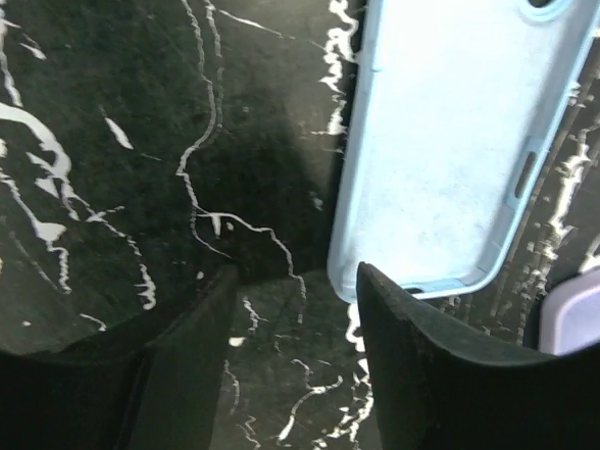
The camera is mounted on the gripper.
From this vantage point, how far off is the spot at pixel (106, 152)?
~11.8 cm
how much further is the spot at pixel (593, 291) than the spot at pixel (258, 322) from the cam
~4.4 cm
Find which of the spot at pixel (466, 88) and the spot at pixel (553, 208) lies farther from the camera.
The spot at pixel (553, 208)
